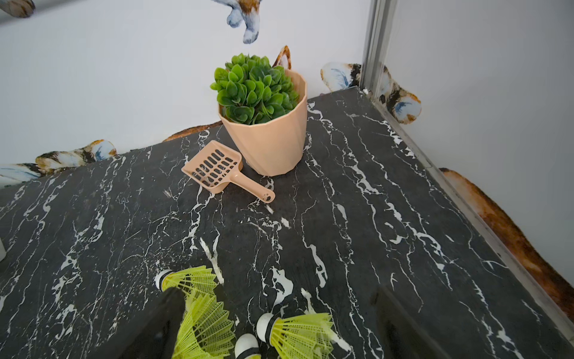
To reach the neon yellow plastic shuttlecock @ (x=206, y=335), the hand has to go left.
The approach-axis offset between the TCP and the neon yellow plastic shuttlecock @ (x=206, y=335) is 7.7 cm.
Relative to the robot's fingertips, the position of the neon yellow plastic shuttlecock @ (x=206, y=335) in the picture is lower.
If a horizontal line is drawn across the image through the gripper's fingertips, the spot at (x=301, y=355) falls below it.
